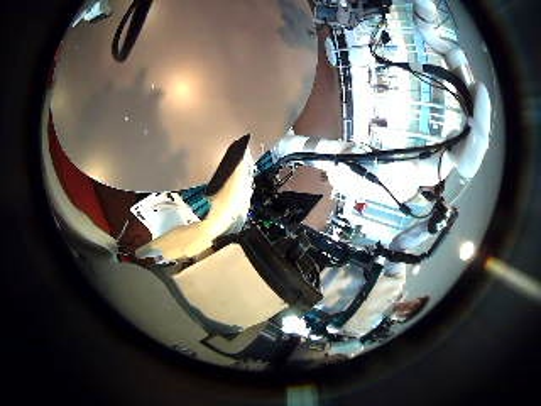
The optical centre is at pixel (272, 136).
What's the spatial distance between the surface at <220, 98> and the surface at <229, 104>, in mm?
22
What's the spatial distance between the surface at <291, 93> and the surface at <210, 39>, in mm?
271
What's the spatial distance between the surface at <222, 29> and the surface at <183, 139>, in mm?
244
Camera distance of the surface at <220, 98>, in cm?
24.5
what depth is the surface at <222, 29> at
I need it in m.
0.212
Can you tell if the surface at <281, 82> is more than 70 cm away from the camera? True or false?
False.
